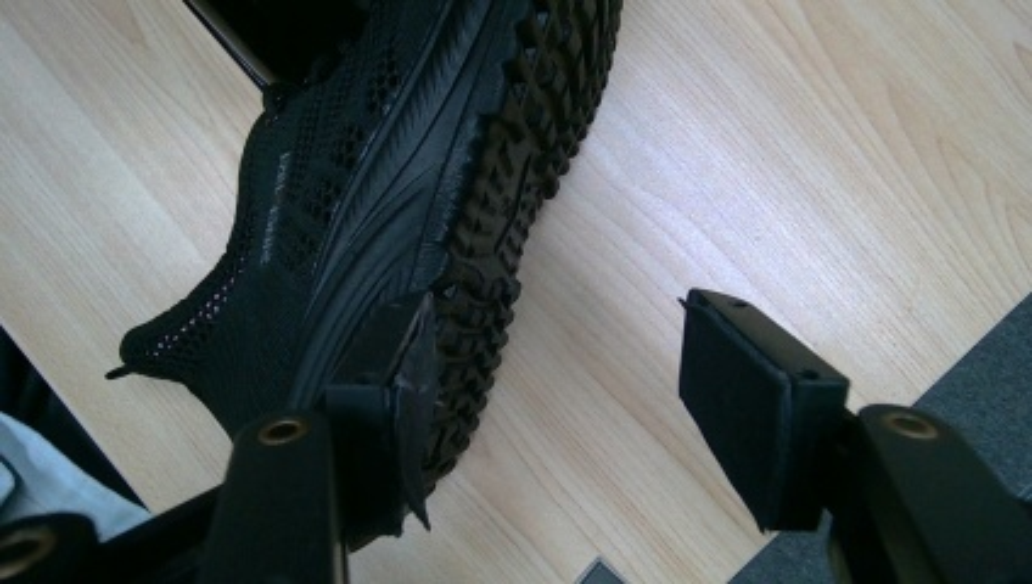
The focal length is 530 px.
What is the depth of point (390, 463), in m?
0.071
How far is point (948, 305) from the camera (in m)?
0.220
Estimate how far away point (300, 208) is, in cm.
15.5
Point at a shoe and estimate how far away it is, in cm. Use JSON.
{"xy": [410, 152], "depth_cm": 14.0}
